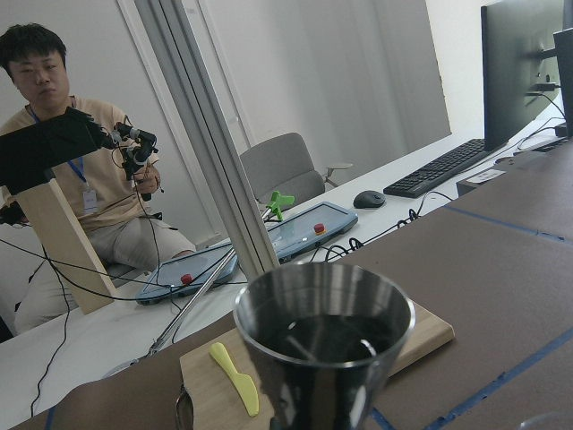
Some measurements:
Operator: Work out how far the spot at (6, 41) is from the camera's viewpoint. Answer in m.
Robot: 1.364 m
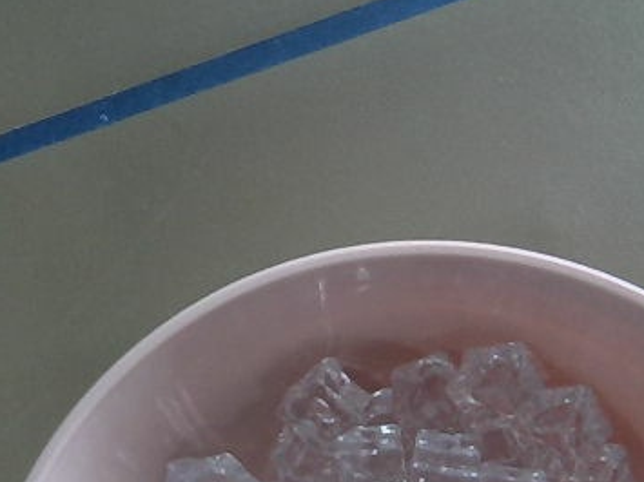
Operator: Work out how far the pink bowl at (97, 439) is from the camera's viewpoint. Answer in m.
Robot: 0.196 m
